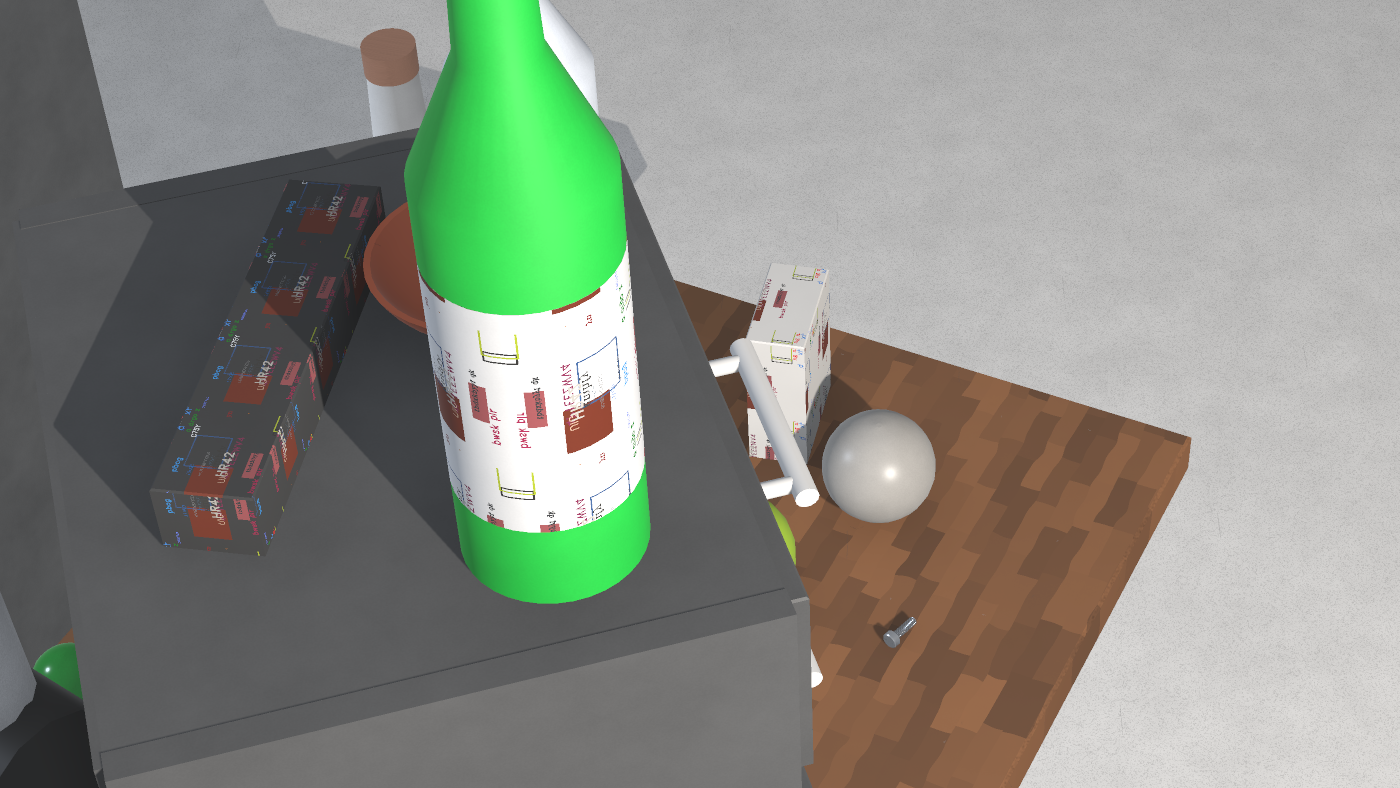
**hey which is further back, the bolt @ (899, 632) or the box @ (269, 373)**
bolt

**Is the ball @ (878, 466) more in the foreground than the spot at pixel (788, 77)?**
yes

**I'd like to know which is nearer the camera: the spot at pixel (929, 385) or the spot at pixel (674, 322).**
spot at pixel (674, 322)

**In this picture, how far from the camera is the spot at pixel (352, 462) (metres)? Leave out the unit.**
1.10

**Check: the spot at pixel (613, 308) nearer than 2m to camera?**
yes

**Need to know the nearer one: the spot at pixel (80, 418) or the spot at pixel (821, 331).**
spot at pixel (80, 418)

**Quick check: how far is the bolt @ (899, 632) from the ball @ (878, 466) (metres)? Leave out the unit.**
0.10

